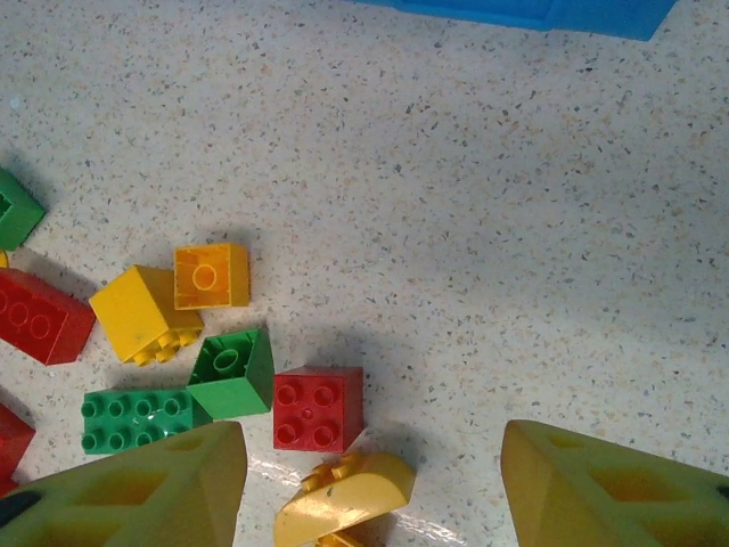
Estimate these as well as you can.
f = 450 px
The z-distance from the camera to the red square brick at <318, 408> is 187 mm.
The distance between the lens and the curved yellow brick at <342, 496> is 188 mm.
The z-distance from the camera to point <512, 52> is 221 mm.
The z-distance from the camera to point <228, 108> is 250 mm.
The distance between the lens and point <343, 416> is 184 mm.
